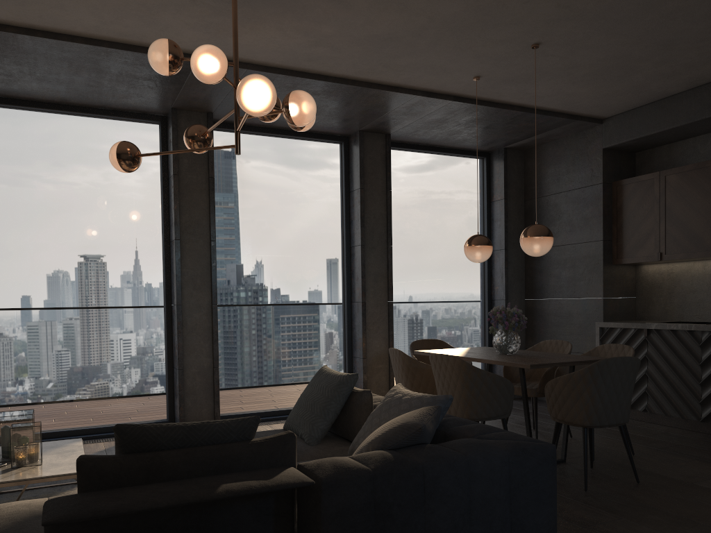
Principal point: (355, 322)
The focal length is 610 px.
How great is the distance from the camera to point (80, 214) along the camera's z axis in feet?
18.3

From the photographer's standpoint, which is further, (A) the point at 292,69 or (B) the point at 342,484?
(A) the point at 292,69

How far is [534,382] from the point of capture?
5.31m

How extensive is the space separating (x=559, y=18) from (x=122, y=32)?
2937 mm

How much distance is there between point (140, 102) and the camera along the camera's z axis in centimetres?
545

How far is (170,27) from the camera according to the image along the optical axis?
410 centimetres

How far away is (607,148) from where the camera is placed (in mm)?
6390

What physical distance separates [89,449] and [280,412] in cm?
192

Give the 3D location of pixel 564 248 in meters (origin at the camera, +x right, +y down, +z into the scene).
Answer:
(2.35, -0.84, 6.89)

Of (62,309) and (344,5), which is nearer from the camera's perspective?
(344,5)

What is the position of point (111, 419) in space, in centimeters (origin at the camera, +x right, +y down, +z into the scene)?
(-228, 90, 572)

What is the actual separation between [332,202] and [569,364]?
3.39 metres

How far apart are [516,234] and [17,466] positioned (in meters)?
5.86

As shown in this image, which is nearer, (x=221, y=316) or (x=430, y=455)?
(x=430, y=455)

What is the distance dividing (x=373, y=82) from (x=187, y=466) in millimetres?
4011

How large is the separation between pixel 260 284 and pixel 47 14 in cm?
304

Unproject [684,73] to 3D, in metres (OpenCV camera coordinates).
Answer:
(2.73, -2.07, 5.09)

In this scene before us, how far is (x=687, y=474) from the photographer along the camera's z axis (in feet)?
13.6

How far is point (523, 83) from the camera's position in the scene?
17.3 ft

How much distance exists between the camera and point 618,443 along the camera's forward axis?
16.6 feet

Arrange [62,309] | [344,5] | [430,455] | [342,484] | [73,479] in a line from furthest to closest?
[62,309] > [73,479] > [344,5] > [430,455] > [342,484]

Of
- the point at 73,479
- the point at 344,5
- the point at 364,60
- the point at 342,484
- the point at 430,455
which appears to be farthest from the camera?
the point at 364,60

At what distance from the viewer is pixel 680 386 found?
5569mm
